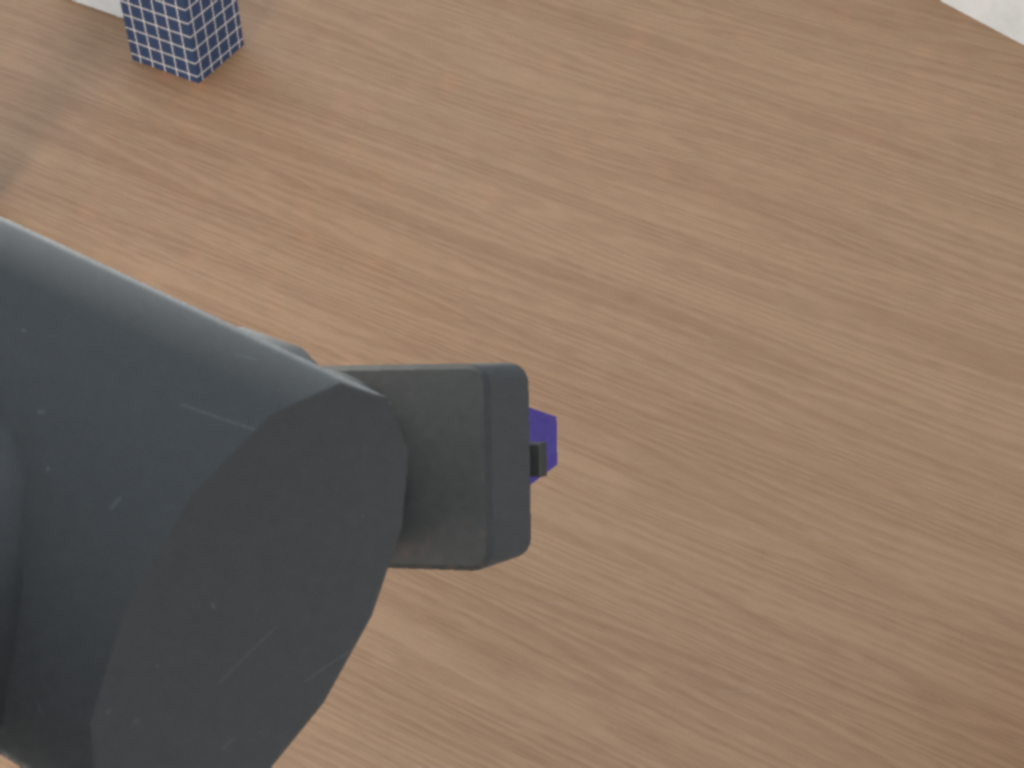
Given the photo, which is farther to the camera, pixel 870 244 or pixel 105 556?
pixel 870 244

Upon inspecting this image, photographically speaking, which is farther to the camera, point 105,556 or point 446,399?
point 446,399

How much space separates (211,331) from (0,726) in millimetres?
85

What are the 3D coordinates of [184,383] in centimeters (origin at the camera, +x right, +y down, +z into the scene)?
(-6.1, 0.0, 30.2)

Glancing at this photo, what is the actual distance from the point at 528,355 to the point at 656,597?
401 mm

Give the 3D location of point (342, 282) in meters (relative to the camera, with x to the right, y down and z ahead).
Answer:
(-0.225, -0.135, 2.136)

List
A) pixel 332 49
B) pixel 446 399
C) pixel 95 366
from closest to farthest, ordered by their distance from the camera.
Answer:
pixel 95 366 < pixel 446 399 < pixel 332 49

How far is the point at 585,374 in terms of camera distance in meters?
2.016

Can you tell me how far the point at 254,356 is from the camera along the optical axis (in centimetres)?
31.7

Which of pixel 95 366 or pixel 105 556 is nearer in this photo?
pixel 105 556

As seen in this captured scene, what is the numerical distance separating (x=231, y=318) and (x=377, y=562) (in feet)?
5.786

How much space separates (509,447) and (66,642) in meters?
0.188

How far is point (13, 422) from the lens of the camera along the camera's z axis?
0.298m

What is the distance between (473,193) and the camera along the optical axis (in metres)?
2.260

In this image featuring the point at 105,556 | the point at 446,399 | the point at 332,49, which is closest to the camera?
the point at 105,556

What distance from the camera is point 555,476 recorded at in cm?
190.2

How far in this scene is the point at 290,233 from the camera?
2205mm

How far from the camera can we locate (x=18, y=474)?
292 millimetres

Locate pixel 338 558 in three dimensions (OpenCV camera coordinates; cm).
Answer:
(-3.7, 3.7, 34.5)

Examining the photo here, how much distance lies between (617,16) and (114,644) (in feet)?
7.791

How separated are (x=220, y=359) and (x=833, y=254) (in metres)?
1.925

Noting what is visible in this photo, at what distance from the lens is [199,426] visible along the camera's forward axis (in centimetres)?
29.5

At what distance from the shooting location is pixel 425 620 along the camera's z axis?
1762 millimetres
